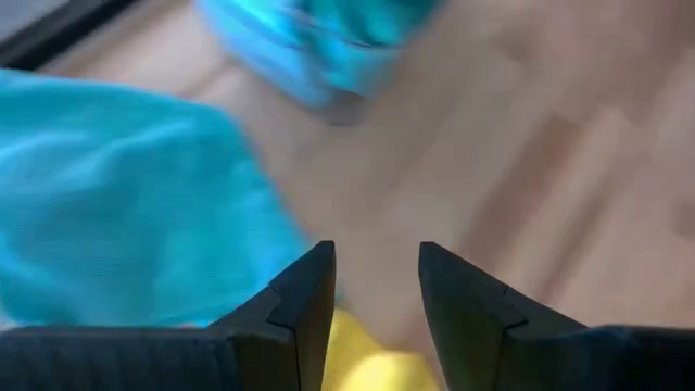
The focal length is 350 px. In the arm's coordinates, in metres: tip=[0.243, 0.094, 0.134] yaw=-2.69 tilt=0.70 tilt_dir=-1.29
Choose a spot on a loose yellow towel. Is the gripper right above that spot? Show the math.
Loose yellow towel: pixel (364, 367)
Where the gripper would land: (337, 295)
Gap right in the picture ≈ 0.015 m
Gap up in the picture ≈ -0.044 m
Picture right, in the arm's axes = (cos(yaw), sin(yaw)) = (cos(-2.69), sin(-2.69)) = (-0.900, -0.436)
Picture up, in the arm's axes = (-sin(yaw), cos(yaw)) = (0.436, -0.900)
Move = gap right · picture right + gap up · picture up = 0.015 · (-0.900, -0.436) + (-0.044) · (0.436, -0.900) = (-0.033, 0.033) m
New position = tip + move = (0.243, 0.094) + (-0.033, 0.033) = (0.210, 0.127) m
Length of the move = √((-0.033)² + 0.033²) = 0.047 m
Lined up (within 0.02 m)? 0.047 ≥ 0.02, so no
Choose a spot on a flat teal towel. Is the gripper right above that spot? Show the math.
Flat teal towel: pixel (119, 206)
Where the gripper would land: (337, 295)
Gap right in the picture ≈ -0.141 m
Gap up in the picture ≈ 0.051 m
Picture right, in the arm's axes = (cos(yaw), sin(yaw)) = (cos(-2.69), sin(-2.69)) = (-0.900, -0.436)
Picture up, in the arm's axes = (-sin(yaw), cos(yaw)) = (0.436, -0.900)
Move = gap right · picture right + gap up · picture up = -0.141 · (-0.900, -0.436) + 0.051 · (0.436, -0.900) = (0.149, 0.016) m
New position = tip + move = (0.243, 0.094) + (0.149, 0.016) = (0.392, 0.110) m
Length of the move = √(0.149² + 0.016²) = 0.150 m
Lined up (within 0.02 m)? 0.150 ≥ 0.02, so no
